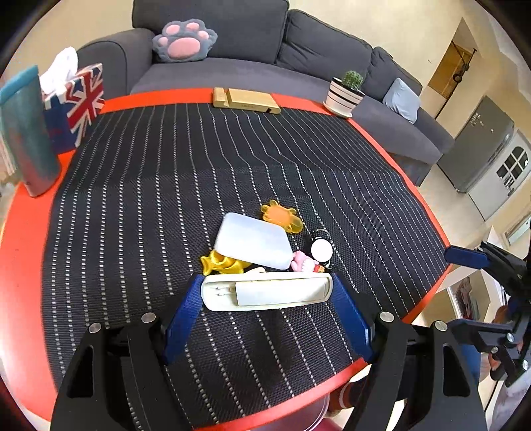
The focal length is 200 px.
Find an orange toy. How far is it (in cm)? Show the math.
Pixel: (281, 217)
Edges: (262, 205), (304, 228)
Size in pixels = sqrt((304 - 262)**2 + (228 - 205)**2) = 48 px
Actual size ~ 4.6 cm
Distance from the camera = focal length * actual size / size in pixels = 200 * 4.6 / 48 = 19.2 cm
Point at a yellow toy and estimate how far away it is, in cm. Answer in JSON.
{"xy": [222, 262], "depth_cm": 13.6}
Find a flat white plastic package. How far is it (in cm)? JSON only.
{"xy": [265, 292], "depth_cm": 10.7}
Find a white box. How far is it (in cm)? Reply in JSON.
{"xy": [252, 240], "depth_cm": 14.5}
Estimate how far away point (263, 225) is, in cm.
17.4
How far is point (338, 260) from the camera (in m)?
0.198
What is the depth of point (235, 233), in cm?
14.6
